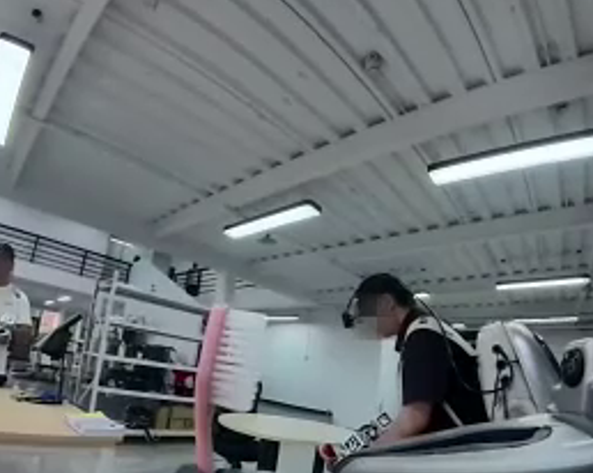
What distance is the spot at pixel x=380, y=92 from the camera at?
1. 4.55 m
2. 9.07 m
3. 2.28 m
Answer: 3
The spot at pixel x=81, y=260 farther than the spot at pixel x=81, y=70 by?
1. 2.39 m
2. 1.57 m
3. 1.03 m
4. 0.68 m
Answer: 1
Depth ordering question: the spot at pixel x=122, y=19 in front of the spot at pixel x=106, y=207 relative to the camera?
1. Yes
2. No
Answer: 1
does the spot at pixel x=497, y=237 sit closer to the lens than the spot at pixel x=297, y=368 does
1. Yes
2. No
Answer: 1
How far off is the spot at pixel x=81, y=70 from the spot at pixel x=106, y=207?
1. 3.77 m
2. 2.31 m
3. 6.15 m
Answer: 2
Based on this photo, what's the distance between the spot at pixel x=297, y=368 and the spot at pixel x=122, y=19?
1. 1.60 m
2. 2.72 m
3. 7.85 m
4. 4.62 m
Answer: 4
